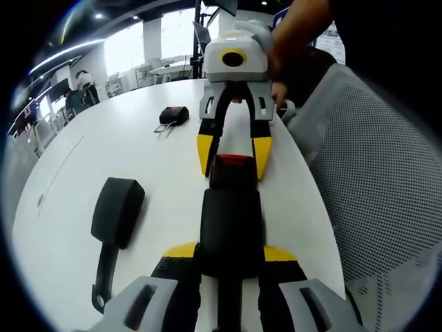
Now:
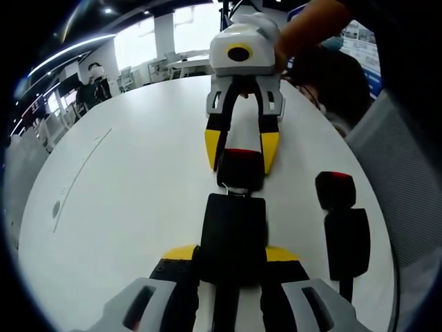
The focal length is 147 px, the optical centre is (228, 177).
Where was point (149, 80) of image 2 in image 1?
[136, 85]
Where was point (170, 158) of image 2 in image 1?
[111, 154]
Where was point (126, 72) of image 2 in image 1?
[113, 77]
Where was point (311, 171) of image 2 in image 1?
hidden
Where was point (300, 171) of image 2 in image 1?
hidden
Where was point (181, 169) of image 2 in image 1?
[114, 161]
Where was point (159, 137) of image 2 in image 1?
[111, 138]
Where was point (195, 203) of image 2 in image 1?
hidden
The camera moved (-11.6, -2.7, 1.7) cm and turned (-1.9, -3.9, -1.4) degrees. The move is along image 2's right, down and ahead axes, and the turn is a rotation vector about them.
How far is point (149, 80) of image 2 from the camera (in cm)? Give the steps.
Same point in image 1: (136, 85)
Lens distortion: too large to triangulate
Depth by eye ≈ 323.6 cm
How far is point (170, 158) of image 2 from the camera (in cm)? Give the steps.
Same point in image 1: (111, 154)
Lens distortion: too large to triangulate
Depth by eye ≈ 20.0 cm
